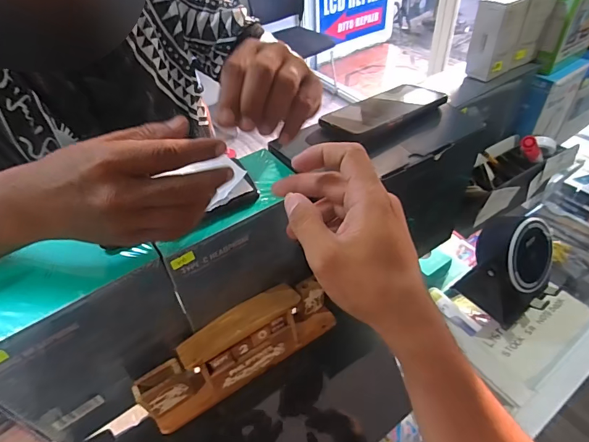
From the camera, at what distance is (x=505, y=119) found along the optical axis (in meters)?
0.680

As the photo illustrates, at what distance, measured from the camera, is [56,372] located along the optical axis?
1.164 ft

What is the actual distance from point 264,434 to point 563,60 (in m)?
0.782

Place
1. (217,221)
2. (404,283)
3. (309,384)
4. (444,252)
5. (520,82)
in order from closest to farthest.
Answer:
(404,283), (217,221), (520,82), (309,384), (444,252)

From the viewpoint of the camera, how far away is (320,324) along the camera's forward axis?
50.8 cm

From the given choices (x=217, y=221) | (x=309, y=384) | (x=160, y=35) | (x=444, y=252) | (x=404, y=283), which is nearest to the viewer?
(x=404, y=283)

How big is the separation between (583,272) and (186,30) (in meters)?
0.904

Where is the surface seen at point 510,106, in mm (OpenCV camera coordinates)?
(373, -197, 669)

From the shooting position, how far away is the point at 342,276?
256mm

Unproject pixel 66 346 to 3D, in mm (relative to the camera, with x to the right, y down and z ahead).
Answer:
(-193, 106, 343)

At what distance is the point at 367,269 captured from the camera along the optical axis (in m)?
0.254

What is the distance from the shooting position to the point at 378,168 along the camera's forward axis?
1.400ft

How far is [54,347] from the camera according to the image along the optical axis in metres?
0.335

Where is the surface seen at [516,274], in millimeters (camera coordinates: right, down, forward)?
(261, 62, 460)

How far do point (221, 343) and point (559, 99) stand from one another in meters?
0.657

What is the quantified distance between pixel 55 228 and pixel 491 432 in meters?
0.343

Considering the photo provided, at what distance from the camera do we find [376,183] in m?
0.273

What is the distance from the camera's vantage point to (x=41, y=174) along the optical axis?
27.9cm

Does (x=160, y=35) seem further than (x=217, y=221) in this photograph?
Yes

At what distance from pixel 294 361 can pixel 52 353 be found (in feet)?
1.571

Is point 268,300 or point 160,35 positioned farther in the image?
point 160,35

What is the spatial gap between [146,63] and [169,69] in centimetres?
4.3

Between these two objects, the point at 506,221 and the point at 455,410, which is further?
the point at 506,221
